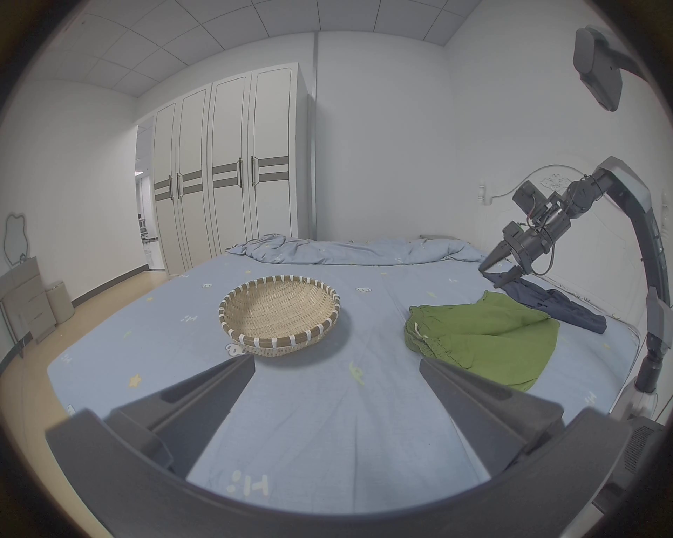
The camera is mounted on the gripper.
What distance separates the point at (483, 245) from the camera?
[A] 2.0 ft [B] 2.9 ft [C] 1.4 ft [D] 4.1 ft
D
Find the distance between the point at (451, 144) and the camera.
[A] 5.0 ft [B] 8.2 ft [C] 21.8 ft [D] 13.4 ft
A
depth from camera for the point at (434, 424)
[A] 0.6 ft [B] 1.2 ft
A
In this picture, how far from the camera is the point at (191, 241)?
[A] 13.0 ft [B] 21.5 ft [C] 7.8 ft [D] 4.7 ft
D
Using depth, how far is the point at (483, 245) from the point at (434, 424)?
[A] 1.2 ft [B] 2.5 ft [C] 5.2 ft
C
Determine whether the point at (401, 232) or the point at (312, 295) is closer to the camera.
[A] the point at (401, 232) [B] the point at (312, 295)
B
